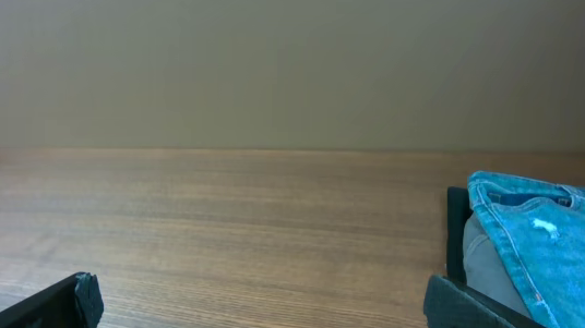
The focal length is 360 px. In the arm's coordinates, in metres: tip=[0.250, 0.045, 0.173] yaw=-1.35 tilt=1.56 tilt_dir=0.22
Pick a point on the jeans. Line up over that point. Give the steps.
Jeans: pixel (548, 221)
Where the gripper would land: below the image
Offset right in the image ~ 0.259 m
Offset up in the image ~ 0.207 m
Image right, in the arm's axes = (cos(yaw), sin(yaw)) = (cos(-1.35), sin(-1.35)) = (0.219, -0.976)
Image up, in the arm's axes = (-sin(yaw), cos(yaw)) = (0.976, 0.219)
Move = offset right * image right + offset up * image up = 0.259 * (0.219, -0.976) + 0.207 * (0.976, 0.219) = (0.259, -0.207) m
New position = tip + move = (0.250, 0.045) + (0.259, -0.207) = (0.509, -0.162) m
Distance to move = sqrt(0.259**2 + (-0.207)**2) = 0.332 m
Lined up before moving (within 0.02 m)? 0.332 >= 0.02, so no
